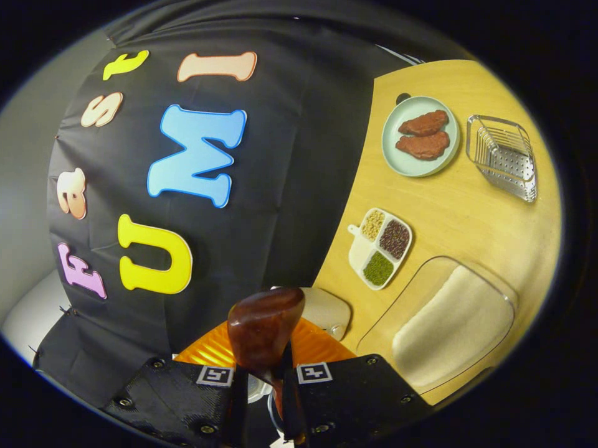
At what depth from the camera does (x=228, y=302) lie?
66.5 cm

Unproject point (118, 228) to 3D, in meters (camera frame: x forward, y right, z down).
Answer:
(0.501, -0.635, 0.015)

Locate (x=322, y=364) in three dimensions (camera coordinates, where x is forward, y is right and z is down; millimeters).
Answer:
(64, 13, 66)

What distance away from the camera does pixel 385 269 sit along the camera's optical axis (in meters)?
0.372

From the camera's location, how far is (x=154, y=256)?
569 mm

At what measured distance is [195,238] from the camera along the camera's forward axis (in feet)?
1.922

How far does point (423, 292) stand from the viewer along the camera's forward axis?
27.3 centimetres

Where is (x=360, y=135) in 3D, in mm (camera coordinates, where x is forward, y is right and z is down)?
(594, 221, -330)

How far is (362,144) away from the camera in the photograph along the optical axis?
1.981ft

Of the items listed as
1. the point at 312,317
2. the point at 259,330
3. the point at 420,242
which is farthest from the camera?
the point at 312,317

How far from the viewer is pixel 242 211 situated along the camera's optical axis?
1.967 ft

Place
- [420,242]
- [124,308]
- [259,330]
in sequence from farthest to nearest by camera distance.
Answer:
[124,308]
[420,242]
[259,330]

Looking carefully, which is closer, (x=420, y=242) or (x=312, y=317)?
(x=420, y=242)

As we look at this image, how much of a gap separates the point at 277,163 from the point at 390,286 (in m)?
0.480

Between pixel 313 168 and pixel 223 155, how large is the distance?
27.6 centimetres

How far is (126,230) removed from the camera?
511mm

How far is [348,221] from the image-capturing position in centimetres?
56.2

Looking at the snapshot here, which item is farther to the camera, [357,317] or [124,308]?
[124,308]

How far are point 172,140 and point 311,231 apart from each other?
1.881ft

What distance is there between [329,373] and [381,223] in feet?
1.314

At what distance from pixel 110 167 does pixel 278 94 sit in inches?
25.89

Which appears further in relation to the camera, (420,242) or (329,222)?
(329,222)

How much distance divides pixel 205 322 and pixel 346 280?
60.0 cm
